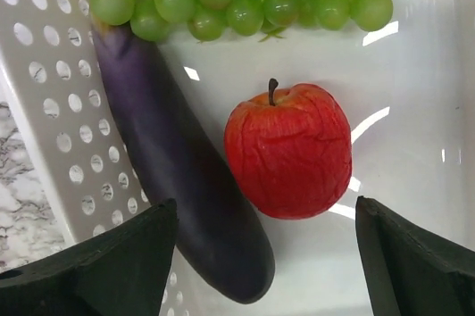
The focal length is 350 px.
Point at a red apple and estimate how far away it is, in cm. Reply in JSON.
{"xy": [288, 160], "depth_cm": 15.2}
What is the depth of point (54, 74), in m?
0.149
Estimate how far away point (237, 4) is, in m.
0.164
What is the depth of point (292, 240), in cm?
23.4
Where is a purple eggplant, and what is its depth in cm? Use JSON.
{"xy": [186, 187], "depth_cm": 17.6}
